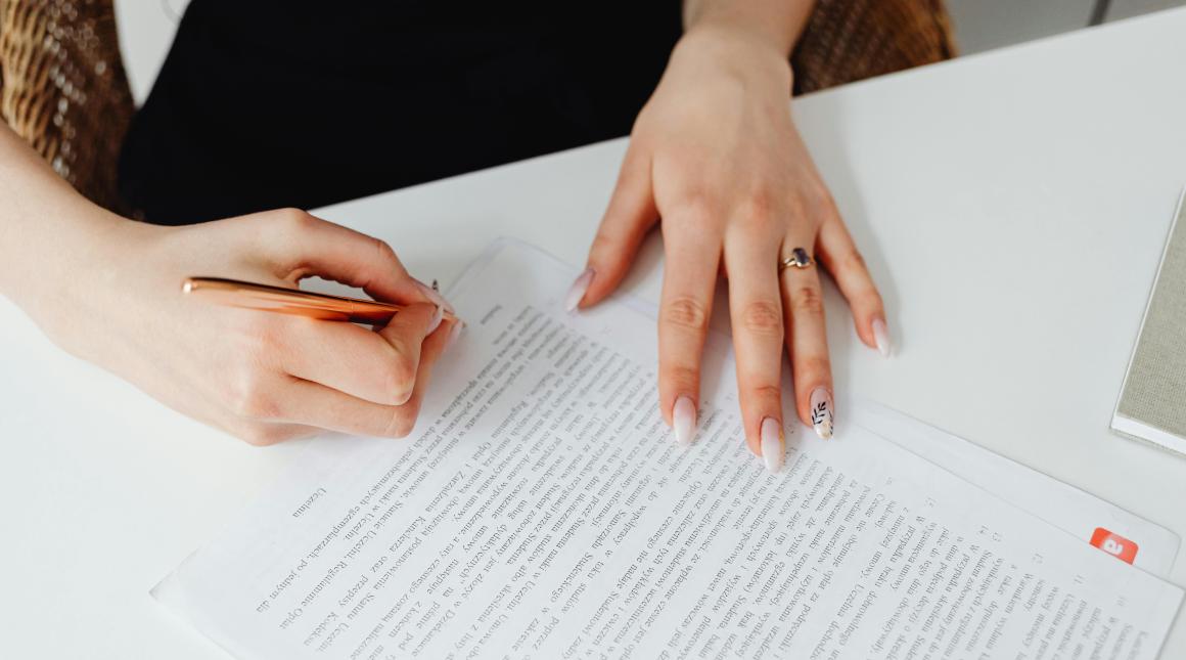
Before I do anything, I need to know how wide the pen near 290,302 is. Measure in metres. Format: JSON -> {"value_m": 0.010}
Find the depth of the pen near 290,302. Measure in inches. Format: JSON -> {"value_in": 22.0}
